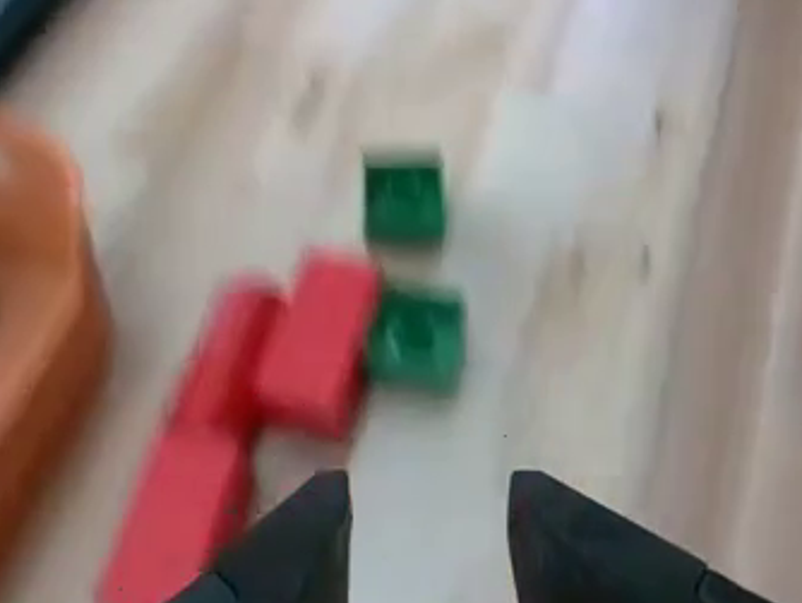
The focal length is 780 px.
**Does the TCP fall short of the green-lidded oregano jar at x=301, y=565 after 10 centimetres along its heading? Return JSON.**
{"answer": null}

